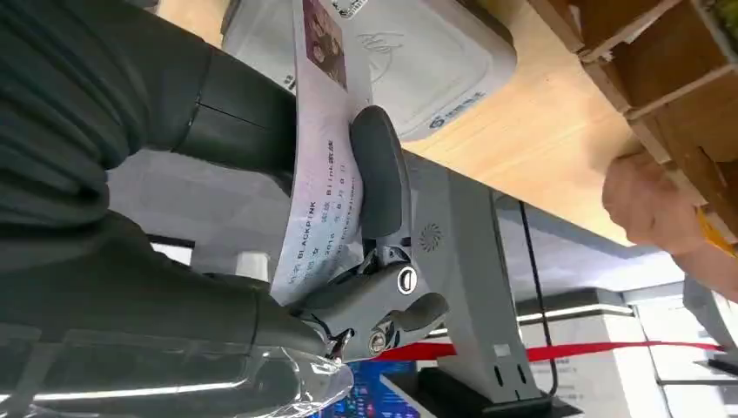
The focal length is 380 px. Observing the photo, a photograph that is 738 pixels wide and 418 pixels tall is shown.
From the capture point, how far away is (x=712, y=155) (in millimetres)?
163

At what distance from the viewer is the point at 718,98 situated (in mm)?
144

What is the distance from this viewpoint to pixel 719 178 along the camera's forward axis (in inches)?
6.23

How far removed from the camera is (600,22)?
0.337ft

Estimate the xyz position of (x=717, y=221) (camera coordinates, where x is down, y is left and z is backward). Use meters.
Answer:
(0.004, -0.123, -0.132)

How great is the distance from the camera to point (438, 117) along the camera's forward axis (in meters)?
0.222

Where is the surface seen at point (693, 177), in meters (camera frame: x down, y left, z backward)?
(-0.012, -0.112, -0.129)

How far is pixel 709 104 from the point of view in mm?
146

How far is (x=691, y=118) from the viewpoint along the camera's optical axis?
151 mm

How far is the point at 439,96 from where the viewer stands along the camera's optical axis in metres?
0.209

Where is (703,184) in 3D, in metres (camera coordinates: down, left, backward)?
(-0.010, -0.121, -0.135)

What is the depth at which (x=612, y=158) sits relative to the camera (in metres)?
0.341
